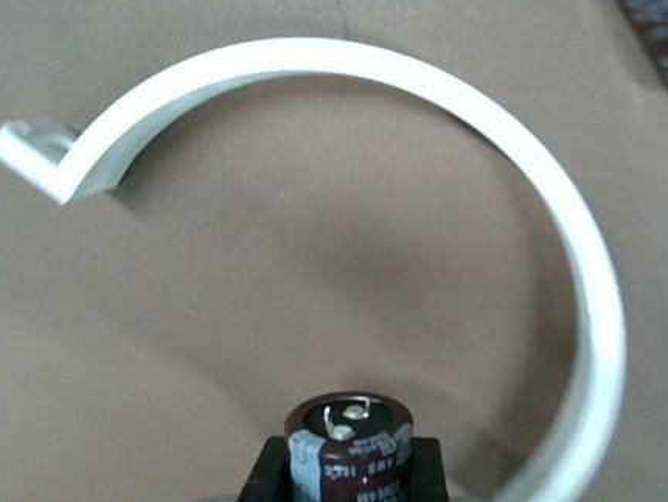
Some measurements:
- Estimate depth: the white curved strip @ (353, 59). Give it in inches. Leave out the unit.
= 5.5
- Would point (90, 163) be farther from the viewpoint than the electrolytic capacitor @ (353, 499)?
= yes
- Give the depth of point (212, 122) relative to the camera. Give it in inches. Leave out the unit.
= 6.9
- distance camera point (340, 97)
Give it in inches. Leave out the unit.
= 6.6
- How much more remote from the camera is point (547, 434) than point (434, 460)? Give it in inches. Leave out the unit.
= 1.2
- Any idea how far point (426, 20) is from the white curved strip @ (353, 59)? Give it in inches. Leave out the unit.
= 1.2
